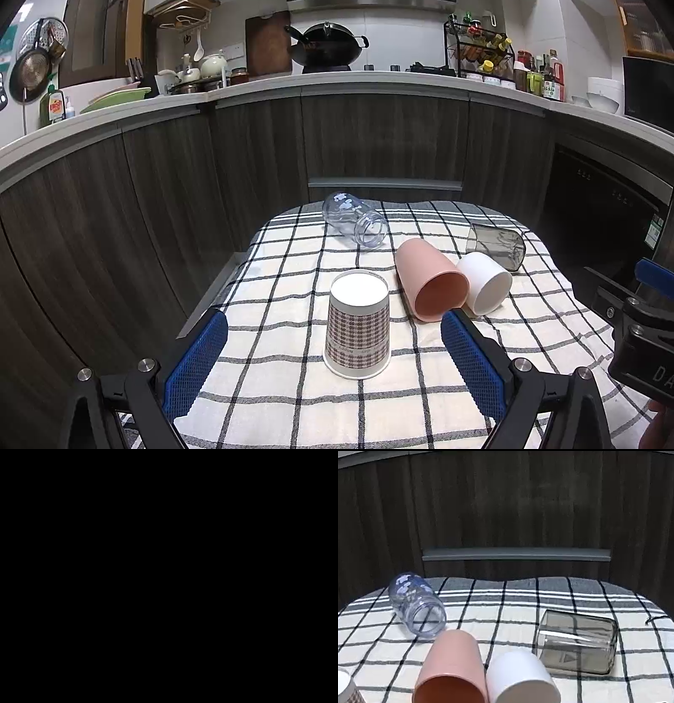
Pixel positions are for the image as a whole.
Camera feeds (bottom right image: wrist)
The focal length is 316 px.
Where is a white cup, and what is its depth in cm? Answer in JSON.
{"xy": [522, 692], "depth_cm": 27.7}
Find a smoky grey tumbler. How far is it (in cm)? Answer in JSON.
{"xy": [577, 643], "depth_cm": 35.8}
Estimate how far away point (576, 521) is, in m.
0.856
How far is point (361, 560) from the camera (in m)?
0.968
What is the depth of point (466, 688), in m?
0.321
